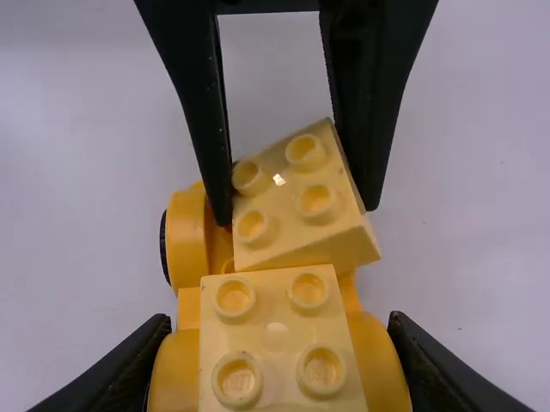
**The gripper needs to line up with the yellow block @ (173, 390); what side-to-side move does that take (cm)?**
left 2.1

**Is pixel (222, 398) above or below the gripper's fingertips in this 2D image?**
below

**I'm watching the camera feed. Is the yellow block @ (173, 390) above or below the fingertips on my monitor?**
below

